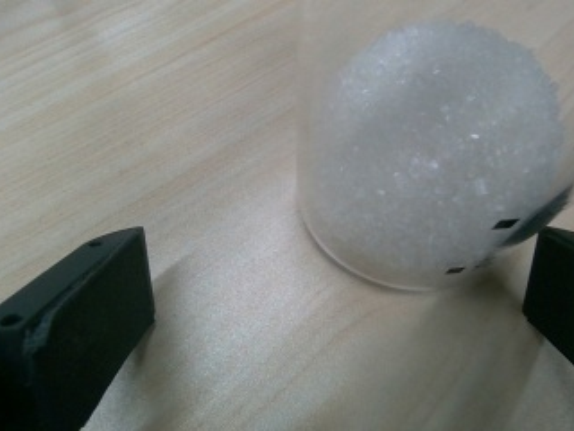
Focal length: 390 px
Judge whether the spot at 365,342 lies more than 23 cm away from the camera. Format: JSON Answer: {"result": false}
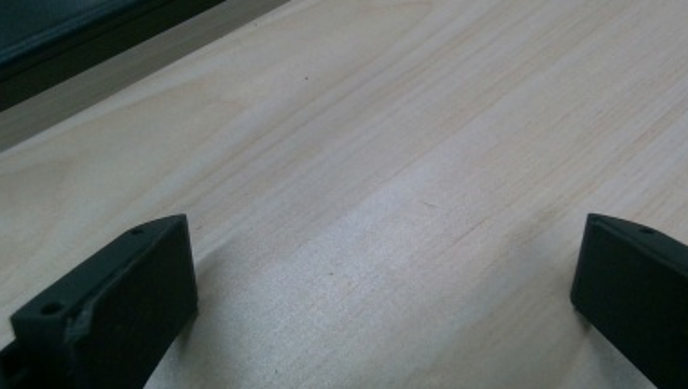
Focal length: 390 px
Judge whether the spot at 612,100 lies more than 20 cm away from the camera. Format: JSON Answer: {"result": false}
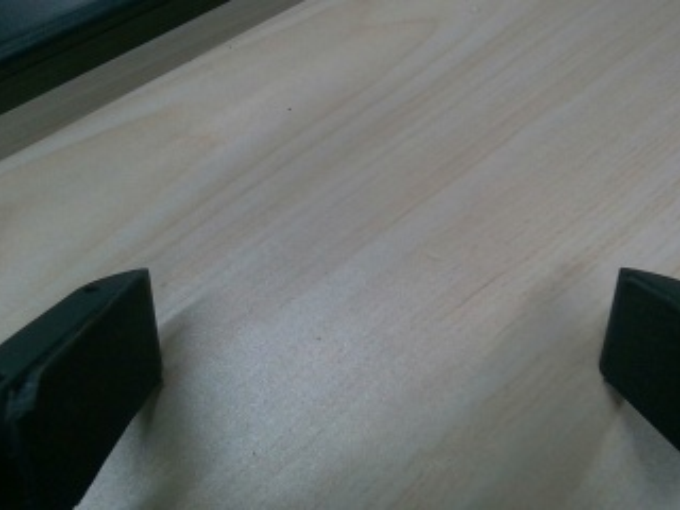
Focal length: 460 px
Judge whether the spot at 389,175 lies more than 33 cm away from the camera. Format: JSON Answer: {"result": false}
